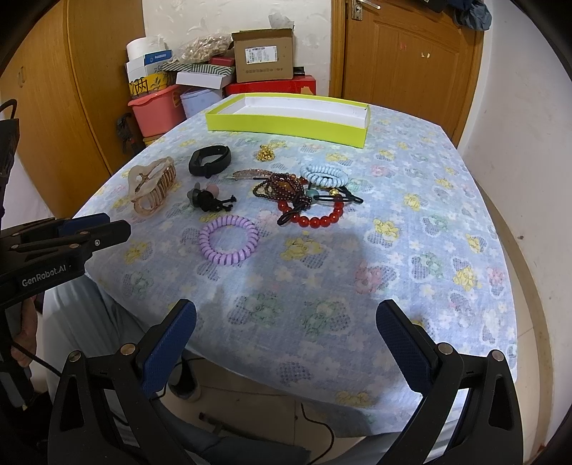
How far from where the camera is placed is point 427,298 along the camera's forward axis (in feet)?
0.477

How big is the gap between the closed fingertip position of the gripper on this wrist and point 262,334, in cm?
3.2

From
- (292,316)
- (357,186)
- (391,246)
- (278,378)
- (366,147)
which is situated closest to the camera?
(278,378)

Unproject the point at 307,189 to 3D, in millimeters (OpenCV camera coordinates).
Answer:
(23, -53, 224)

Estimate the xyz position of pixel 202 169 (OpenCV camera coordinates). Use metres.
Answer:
(-0.100, -0.085, 0.245)

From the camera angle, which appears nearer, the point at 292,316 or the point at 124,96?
the point at 292,316

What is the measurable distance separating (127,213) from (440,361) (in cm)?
30.9

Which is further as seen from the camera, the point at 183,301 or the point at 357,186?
the point at 357,186

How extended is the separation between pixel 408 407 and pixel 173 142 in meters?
0.469

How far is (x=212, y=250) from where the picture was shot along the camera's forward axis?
0.179 m

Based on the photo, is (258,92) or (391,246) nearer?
(391,246)

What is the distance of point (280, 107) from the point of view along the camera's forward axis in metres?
0.417

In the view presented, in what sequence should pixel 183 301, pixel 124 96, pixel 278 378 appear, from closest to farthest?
1. pixel 183 301
2. pixel 278 378
3. pixel 124 96

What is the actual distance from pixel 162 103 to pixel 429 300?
105.1 cm

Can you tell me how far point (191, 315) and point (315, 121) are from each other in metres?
0.295

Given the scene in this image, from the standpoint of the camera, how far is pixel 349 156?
0.277 m

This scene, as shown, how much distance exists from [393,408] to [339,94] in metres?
1.203

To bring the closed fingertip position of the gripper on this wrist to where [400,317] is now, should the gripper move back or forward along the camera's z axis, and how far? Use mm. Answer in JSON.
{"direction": "back", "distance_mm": 44}

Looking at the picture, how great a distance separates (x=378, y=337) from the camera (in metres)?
0.131

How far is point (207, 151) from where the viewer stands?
0.282 m

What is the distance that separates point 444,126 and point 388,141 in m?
1.156

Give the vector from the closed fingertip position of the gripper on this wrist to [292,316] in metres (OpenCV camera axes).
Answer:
(0.004, 0.016, 0.016)

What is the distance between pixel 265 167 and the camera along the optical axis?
26.0 cm

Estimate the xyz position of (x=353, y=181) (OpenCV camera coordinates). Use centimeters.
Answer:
(7.9, -6.7, 23.9)

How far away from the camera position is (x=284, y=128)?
31.2 cm

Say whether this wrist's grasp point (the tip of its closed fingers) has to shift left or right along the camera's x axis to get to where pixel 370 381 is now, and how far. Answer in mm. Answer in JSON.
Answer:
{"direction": "right", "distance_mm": 53}

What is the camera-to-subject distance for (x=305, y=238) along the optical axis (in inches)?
7.44
